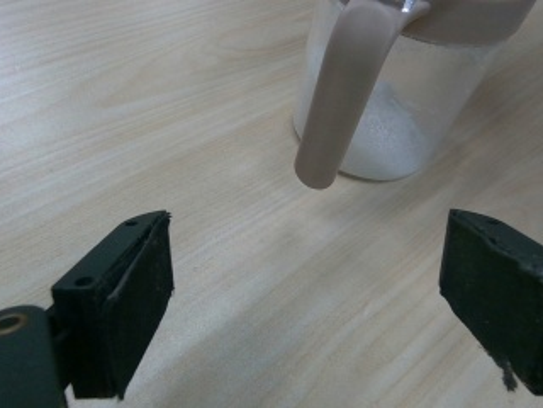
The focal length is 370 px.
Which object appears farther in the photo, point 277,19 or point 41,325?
point 277,19

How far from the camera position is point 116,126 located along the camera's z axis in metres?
0.188

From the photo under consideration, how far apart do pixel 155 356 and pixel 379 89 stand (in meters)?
0.129

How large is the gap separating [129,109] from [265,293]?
123mm

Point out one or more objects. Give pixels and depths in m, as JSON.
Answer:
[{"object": "jar", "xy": [394, 109], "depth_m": 0.152}, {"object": "beige strip", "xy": [338, 109], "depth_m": 0.119}]

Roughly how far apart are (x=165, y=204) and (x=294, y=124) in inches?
3.22

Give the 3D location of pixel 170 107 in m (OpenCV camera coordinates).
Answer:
(-0.055, -0.052, 0.201)

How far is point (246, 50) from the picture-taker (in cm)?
24.3

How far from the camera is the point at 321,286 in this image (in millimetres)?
149

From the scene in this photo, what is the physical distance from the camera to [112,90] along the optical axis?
204 millimetres

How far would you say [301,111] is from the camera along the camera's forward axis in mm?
189

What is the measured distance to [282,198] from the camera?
0.174 m

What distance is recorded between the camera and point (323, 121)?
12.4cm

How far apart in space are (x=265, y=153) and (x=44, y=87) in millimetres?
125

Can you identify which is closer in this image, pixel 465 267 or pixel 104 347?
pixel 104 347

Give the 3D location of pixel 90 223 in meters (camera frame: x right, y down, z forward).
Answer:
(-0.075, 0.008, 0.154)

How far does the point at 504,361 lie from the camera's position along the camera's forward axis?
0.073 meters

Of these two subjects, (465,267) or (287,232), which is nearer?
(465,267)
